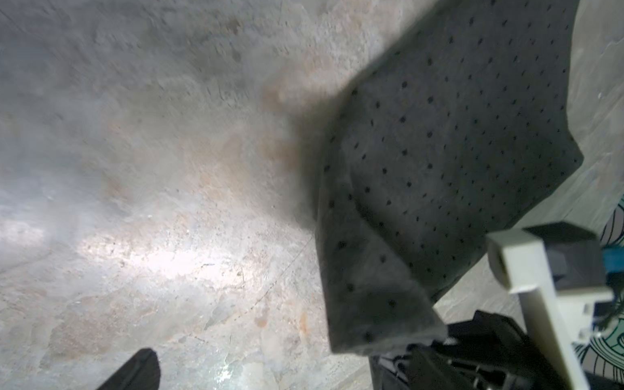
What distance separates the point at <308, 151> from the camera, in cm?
Approximately 19 cm.
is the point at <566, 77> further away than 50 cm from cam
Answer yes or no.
No.
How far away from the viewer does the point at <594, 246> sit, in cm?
Approximately 17 cm.
